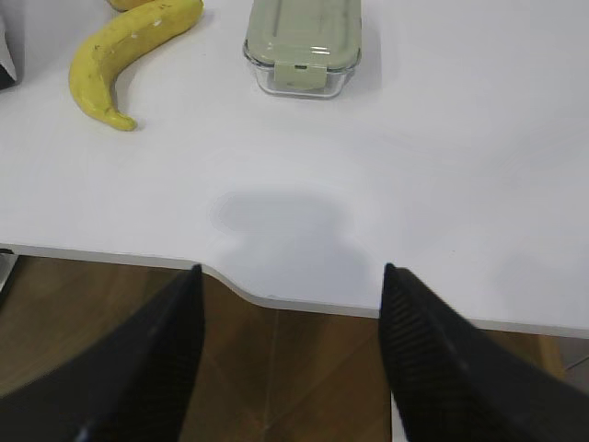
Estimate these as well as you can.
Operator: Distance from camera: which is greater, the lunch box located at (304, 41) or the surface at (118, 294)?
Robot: The surface at (118, 294) lies farther out.
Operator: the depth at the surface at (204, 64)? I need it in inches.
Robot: Estimated at 18.4 inches.
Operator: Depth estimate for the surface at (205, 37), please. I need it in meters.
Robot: About 0.494 meters.
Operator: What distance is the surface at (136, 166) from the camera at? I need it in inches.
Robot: Somewhere near 15.2 inches.
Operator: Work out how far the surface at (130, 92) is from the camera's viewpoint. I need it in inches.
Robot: It's roughly 17.3 inches from the lens.
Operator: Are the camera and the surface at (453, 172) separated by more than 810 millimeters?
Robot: no
